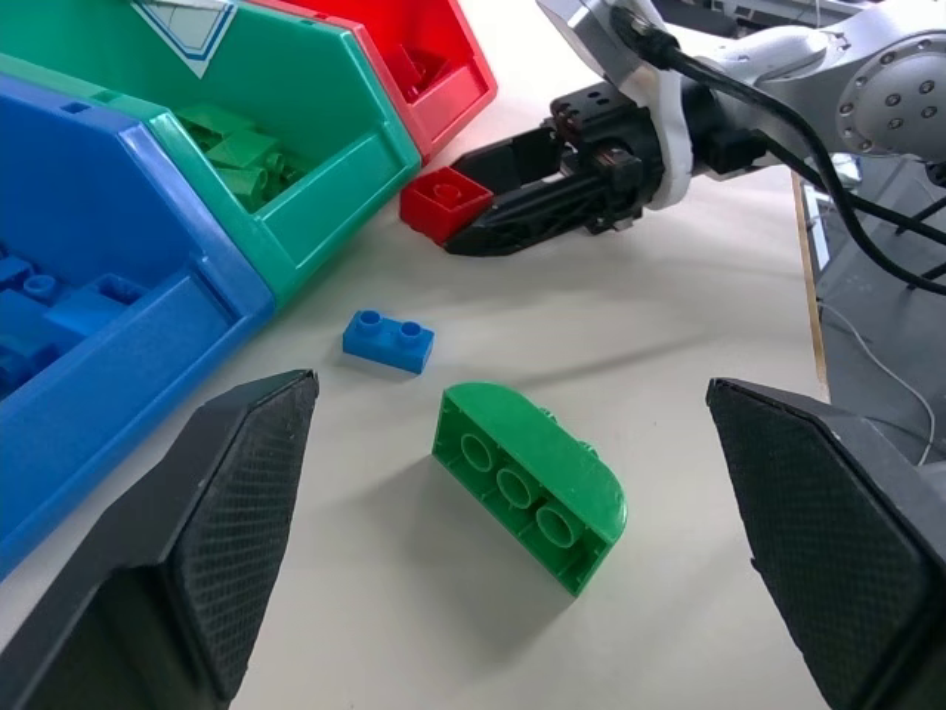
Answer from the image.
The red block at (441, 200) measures 1.3 inches across.
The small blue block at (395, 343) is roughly 0.6 inches across.
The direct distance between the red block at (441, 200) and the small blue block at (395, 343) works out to 3.4 inches.
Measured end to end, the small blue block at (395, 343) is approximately 1.2 inches.
